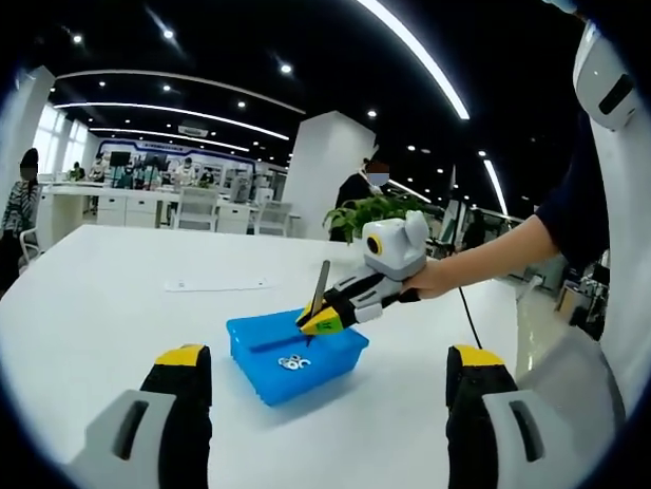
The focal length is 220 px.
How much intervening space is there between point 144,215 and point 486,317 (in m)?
2.907

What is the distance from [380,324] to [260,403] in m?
0.329

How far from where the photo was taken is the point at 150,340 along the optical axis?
0.732 ft

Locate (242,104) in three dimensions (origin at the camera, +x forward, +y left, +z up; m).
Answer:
(3.684, 1.713, 2.887)

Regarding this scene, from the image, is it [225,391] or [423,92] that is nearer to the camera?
[225,391]

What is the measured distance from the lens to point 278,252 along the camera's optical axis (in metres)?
0.886

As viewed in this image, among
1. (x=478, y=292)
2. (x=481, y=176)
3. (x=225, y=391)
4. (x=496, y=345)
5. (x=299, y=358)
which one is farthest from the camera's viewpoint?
(x=481, y=176)

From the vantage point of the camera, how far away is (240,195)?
3.375m

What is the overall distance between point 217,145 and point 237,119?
1156 millimetres

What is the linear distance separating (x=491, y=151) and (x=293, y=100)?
371.0cm

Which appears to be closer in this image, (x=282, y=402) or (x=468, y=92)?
(x=282, y=402)

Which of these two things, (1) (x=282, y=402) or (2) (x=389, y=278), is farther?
(2) (x=389, y=278)

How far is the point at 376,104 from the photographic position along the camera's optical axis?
300.5cm

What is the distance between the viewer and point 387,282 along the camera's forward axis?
265mm

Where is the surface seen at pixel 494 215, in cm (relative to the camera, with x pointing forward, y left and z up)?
(456.1, -439.7, 76.9)

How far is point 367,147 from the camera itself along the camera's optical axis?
374.3 cm

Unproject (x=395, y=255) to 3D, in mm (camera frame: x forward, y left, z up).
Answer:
(251, -81, -12)

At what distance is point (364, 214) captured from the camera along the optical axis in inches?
31.08

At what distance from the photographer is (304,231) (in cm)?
345.2

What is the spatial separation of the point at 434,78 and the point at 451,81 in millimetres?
229

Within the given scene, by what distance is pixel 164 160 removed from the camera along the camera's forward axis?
3.998 metres

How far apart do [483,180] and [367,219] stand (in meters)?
5.059

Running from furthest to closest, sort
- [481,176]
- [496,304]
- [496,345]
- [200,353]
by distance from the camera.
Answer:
[481,176]
[496,304]
[496,345]
[200,353]
